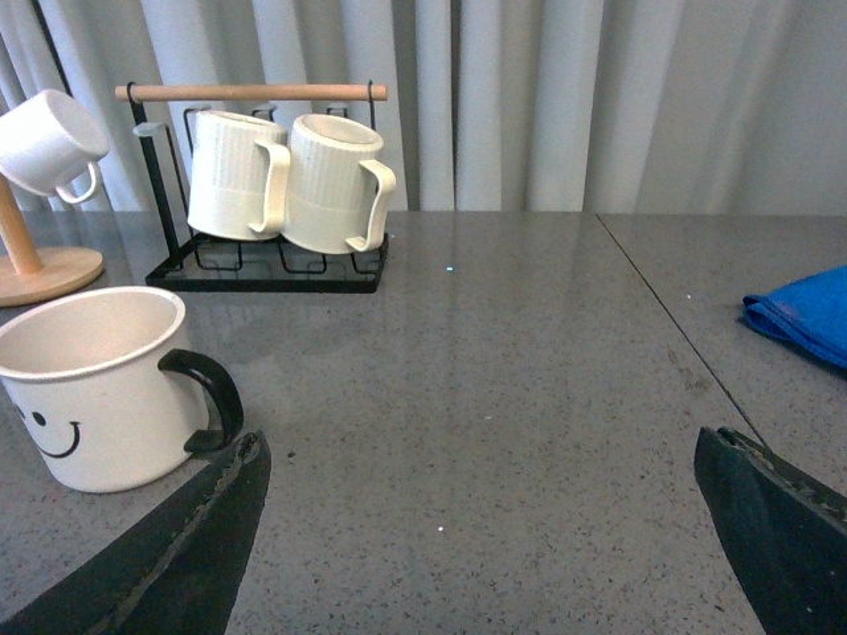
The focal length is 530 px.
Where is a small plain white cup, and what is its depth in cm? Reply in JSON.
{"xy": [240, 166], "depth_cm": 44.3}
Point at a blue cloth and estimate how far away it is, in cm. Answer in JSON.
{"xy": [803, 314], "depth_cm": 41.4}
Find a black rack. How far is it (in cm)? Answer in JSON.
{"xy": [209, 263], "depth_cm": 57.8}
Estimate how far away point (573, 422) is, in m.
0.344
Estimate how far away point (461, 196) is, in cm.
73.8
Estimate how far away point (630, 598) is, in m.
0.237
